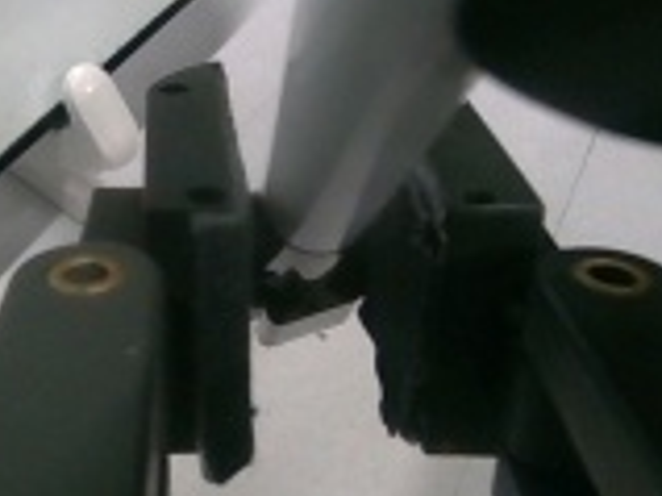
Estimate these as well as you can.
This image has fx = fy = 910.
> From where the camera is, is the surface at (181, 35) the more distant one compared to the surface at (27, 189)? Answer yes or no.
yes
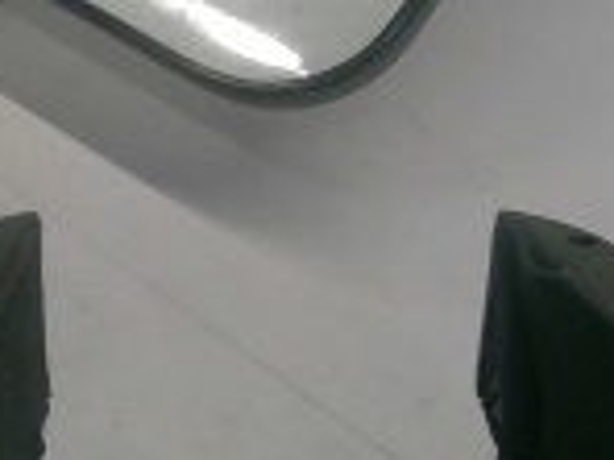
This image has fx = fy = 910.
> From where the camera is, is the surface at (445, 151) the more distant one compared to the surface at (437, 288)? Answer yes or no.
yes
